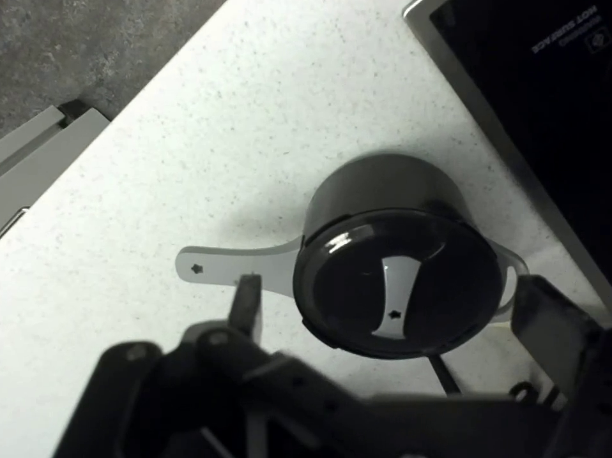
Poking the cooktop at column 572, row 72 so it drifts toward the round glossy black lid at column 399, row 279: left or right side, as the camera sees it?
right
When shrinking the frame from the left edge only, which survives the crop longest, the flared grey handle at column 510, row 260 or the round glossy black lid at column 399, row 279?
the flared grey handle
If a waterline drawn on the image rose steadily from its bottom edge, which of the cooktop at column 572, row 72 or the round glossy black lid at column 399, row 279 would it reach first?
the round glossy black lid
